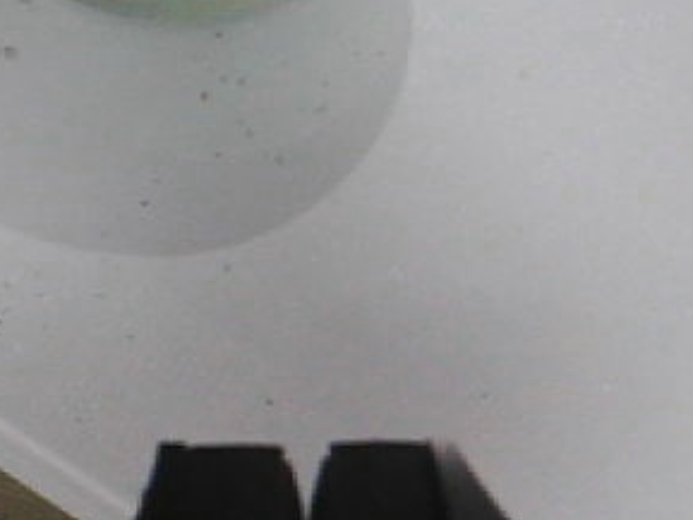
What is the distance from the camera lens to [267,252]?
31.0cm

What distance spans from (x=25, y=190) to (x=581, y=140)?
150 millimetres

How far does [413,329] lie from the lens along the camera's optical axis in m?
0.31

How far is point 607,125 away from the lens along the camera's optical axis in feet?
1.05

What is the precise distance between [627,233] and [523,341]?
4.0cm

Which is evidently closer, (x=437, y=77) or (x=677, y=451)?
(x=677, y=451)

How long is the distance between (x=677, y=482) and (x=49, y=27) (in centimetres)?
20.4

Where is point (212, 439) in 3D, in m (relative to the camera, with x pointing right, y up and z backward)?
(-0.034, -0.045, -0.299)

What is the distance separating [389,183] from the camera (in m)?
0.32

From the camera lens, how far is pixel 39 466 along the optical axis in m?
0.30

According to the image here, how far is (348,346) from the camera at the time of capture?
1.001 ft

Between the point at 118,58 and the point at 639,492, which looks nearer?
the point at 639,492

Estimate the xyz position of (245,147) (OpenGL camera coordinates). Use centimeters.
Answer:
(-2.7, 3.0, -31.7)

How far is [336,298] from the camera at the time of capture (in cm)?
30.8

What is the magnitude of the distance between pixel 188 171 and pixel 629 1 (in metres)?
0.13

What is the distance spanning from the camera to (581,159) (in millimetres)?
318

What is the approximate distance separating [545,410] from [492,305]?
1.16 inches

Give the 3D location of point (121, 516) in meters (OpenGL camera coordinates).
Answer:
(-0.056, -0.064, -0.294)

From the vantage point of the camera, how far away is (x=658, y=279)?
1.021ft

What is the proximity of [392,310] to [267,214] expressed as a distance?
42 millimetres
